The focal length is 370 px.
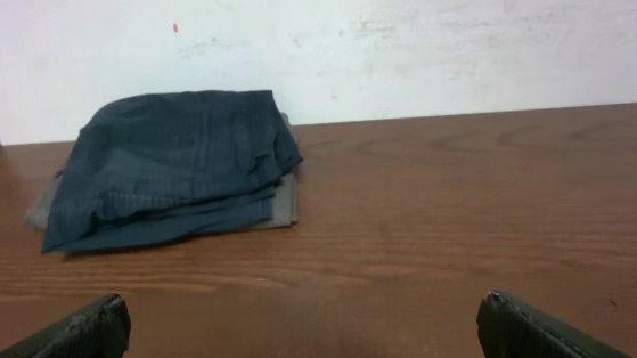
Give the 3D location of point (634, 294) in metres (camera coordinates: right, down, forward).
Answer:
(0.247, 0.091, 0.297)

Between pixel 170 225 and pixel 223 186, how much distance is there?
67 mm

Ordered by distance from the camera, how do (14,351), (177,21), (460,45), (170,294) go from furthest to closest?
(460,45) → (177,21) → (170,294) → (14,351)

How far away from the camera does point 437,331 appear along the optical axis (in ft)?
0.908

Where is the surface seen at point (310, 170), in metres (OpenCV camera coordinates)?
(-0.011, -0.011, 0.486)

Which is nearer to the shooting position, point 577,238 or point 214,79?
point 577,238

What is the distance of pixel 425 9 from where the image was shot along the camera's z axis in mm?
519

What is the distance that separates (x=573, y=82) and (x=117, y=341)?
0.689 meters

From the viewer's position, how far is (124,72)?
54.8cm

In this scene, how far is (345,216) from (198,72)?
1.075 feet

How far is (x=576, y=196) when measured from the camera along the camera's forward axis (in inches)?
16.09

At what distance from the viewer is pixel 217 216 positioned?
1.249ft

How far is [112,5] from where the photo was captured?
49.8 centimetres

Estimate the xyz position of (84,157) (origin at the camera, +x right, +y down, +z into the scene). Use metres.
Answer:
(-0.264, -0.024, 0.405)

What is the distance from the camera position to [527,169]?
45.9cm

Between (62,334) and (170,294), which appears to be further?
(170,294)

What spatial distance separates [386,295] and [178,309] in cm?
17.4

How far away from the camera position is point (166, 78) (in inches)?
21.84

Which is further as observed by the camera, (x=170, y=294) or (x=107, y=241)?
(x=107, y=241)

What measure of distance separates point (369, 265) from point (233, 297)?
0.124 m

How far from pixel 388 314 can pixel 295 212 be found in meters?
0.151

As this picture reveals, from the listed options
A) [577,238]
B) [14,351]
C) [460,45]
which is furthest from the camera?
[460,45]

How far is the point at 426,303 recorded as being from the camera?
298 mm
